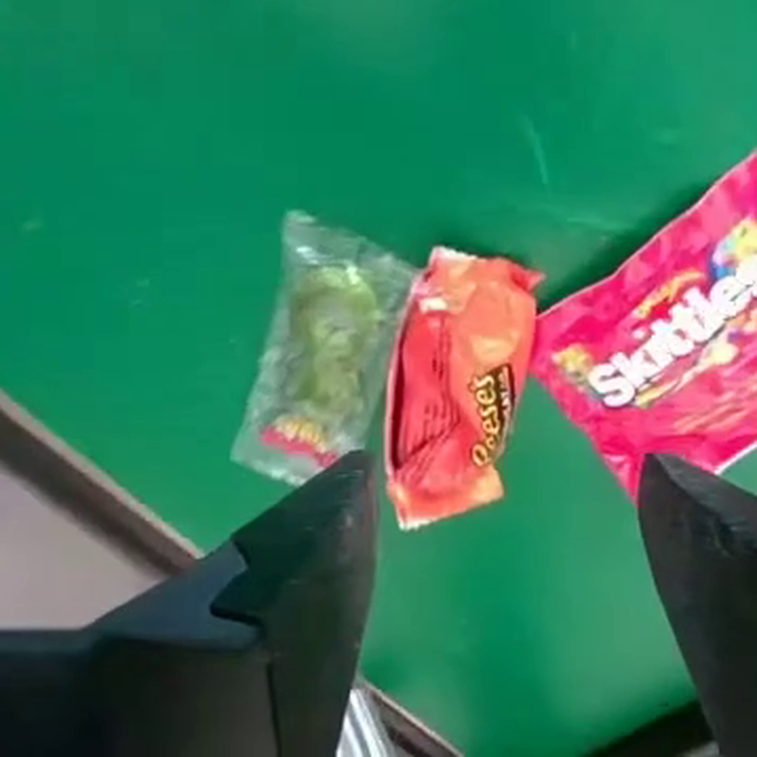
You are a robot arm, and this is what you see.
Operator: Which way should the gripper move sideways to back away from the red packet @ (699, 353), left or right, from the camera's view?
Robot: left
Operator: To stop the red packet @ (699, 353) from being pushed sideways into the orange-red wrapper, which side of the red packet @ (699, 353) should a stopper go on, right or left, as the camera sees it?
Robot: left
